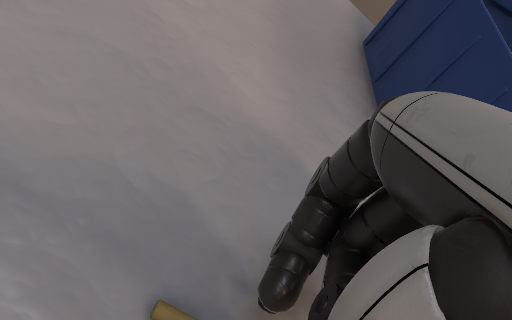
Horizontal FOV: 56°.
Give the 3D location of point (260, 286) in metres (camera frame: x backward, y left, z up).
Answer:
(-0.223, -0.002, -0.059)

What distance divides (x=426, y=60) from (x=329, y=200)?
9.04 inches

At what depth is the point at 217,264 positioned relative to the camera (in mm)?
258

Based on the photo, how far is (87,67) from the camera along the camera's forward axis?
11.54 inches

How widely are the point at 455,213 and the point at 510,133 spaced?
0.072 feet

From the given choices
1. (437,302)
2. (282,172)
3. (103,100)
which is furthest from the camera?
(282,172)

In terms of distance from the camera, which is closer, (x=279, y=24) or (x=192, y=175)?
(x=192, y=175)

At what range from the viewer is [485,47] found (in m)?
0.344

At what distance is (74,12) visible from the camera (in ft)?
1.035

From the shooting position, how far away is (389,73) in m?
0.444

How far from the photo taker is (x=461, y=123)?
0.123 metres

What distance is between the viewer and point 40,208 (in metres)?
0.226

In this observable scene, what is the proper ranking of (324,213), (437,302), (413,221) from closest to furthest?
(437,302) < (413,221) < (324,213)

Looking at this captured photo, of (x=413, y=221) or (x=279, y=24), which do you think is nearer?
(x=413, y=221)

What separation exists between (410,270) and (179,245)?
170 mm

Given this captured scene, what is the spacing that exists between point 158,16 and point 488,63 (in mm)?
240

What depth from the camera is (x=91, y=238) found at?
0.755 feet

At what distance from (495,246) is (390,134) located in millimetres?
59

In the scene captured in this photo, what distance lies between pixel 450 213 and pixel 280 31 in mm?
355

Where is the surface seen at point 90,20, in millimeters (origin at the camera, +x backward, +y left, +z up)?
(-319, 110, 92)

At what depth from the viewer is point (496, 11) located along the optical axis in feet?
1.594

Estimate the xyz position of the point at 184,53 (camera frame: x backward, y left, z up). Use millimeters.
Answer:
(-349, 52, 77)

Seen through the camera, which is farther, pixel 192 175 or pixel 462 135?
pixel 192 175
